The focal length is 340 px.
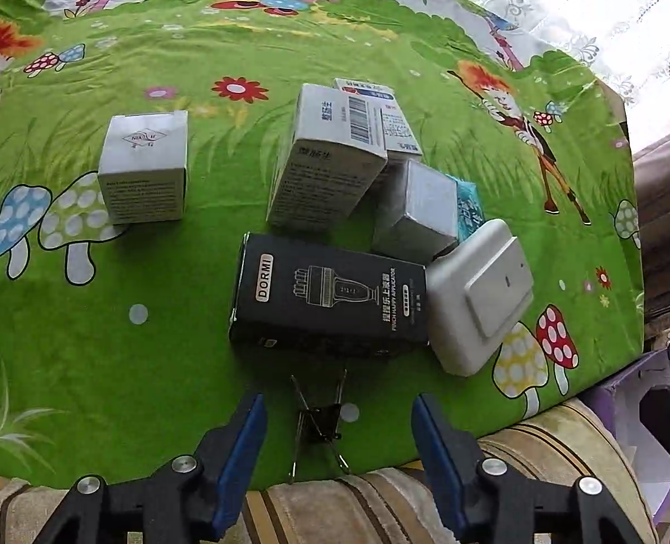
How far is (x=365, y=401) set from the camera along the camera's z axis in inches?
6.44

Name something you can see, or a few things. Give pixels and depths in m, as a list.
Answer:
- white switch plate (480,294): 0.170 m
- white box (143,173): 0.128 m
- black DORMI box (329,294): 0.136 m
- green cartoon cloth (120,346): 0.133 m
- black binder clip (318,427): 0.134 m
- teal packet (468,202): 0.207 m

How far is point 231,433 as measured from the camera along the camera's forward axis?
8.6 centimetres

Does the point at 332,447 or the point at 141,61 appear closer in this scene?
the point at 332,447

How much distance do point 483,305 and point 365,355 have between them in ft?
0.226

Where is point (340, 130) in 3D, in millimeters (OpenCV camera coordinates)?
(2, -58, 132)

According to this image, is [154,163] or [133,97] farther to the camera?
[133,97]

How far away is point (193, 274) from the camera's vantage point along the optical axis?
0.159 m

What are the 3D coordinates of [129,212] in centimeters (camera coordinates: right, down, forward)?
(-10.1, -3.2, 14.7)

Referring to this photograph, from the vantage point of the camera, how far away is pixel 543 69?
1.337 ft

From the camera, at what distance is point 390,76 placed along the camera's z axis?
0.294 m

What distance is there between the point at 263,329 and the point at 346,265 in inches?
1.72

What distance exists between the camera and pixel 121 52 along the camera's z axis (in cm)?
20.5

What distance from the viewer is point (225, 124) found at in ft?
0.668

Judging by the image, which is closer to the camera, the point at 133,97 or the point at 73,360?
the point at 73,360

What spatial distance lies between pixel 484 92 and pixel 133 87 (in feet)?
1.265

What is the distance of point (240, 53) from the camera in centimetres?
24.1

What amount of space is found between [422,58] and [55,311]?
0.418m
